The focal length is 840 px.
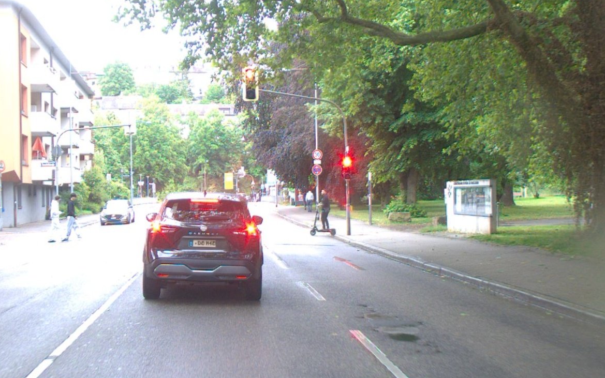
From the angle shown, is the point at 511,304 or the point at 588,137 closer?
the point at 511,304

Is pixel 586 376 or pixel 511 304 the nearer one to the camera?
pixel 586 376

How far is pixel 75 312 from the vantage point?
11083mm

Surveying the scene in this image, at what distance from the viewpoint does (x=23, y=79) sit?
46539 millimetres

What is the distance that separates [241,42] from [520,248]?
36.2ft

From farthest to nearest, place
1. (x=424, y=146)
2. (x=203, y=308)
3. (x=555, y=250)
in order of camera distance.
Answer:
(x=424, y=146), (x=555, y=250), (x=203, y=308)

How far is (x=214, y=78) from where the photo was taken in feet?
74.3

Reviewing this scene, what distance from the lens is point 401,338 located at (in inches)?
372

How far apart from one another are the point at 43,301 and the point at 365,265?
9.65m

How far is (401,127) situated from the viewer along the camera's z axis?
45576 mm

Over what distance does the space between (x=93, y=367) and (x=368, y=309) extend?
17.9ft

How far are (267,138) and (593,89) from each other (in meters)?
49.8

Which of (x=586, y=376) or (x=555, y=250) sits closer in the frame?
(x=586, y=376)

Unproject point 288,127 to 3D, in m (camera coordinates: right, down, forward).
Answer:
(-1.29, -5.09, 72.44)

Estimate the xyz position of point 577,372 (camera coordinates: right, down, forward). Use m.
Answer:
(2.51, 1.61, 7.88)

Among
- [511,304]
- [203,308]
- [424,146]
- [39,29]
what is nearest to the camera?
[203,308]

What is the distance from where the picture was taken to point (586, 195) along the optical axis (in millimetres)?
21976

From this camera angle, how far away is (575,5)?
21.6 meters

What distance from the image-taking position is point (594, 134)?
70.2 ft

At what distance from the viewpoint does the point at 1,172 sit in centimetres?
4223

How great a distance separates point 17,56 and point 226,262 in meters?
36.9

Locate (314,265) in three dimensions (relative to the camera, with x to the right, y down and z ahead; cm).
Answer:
(28, 173, 2005)

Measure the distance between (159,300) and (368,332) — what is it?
3634 millimetres
